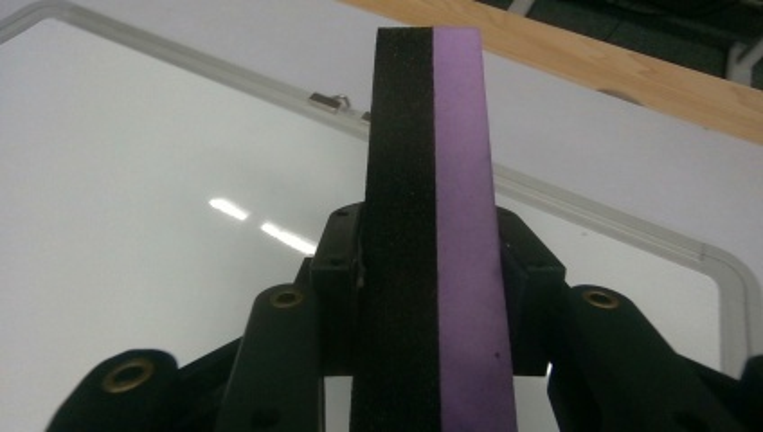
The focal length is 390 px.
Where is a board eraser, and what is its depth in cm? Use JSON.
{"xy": [432, 384], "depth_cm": 7.2}
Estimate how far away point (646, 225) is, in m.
0.196
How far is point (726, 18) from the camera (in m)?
1.539
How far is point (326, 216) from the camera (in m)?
0.189
